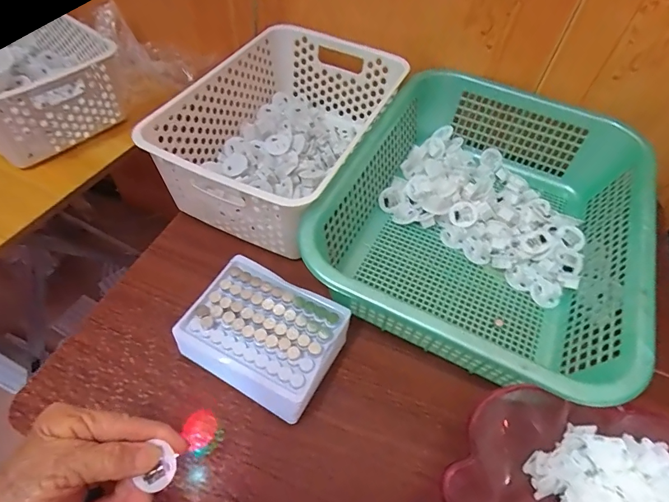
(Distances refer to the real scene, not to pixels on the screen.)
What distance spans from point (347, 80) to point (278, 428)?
18.66 inches

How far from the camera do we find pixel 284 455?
34.6 centimetres

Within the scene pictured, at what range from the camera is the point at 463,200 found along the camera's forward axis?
1.653ft

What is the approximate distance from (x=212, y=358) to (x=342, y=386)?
4.84 inches

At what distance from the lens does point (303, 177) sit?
20.19 inches

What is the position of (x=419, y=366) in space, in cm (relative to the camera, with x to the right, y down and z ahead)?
(8.4, 11.5, 40.4)

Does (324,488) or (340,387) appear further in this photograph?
(340,387)

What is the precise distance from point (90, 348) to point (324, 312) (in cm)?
23.1

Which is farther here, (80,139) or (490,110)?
(80,139)

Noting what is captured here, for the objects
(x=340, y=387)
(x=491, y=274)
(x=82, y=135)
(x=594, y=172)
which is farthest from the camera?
(x=82, y=135)

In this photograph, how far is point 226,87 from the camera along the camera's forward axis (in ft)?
1.709

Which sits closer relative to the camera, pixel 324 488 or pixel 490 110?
pixel 324 488

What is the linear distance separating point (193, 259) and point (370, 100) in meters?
0.342

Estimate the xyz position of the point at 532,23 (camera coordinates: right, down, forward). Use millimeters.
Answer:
(242, -279, 497)

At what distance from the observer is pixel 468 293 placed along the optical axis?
1.478 ft

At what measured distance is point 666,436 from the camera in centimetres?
33.2

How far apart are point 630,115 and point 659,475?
0.427m

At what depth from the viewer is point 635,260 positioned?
38.1 cm

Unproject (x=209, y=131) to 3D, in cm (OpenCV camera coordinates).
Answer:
(-16.1, -15.4, 52.1)

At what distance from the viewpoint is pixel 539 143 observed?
56.3cm

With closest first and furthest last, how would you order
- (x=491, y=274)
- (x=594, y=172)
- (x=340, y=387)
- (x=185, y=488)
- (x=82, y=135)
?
(x=185, y=488) → (x=340, y=387) → (x=491, y=274) → (x=594, y=172) → (x=82, y=135)

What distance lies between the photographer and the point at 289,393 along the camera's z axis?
0.334 meters
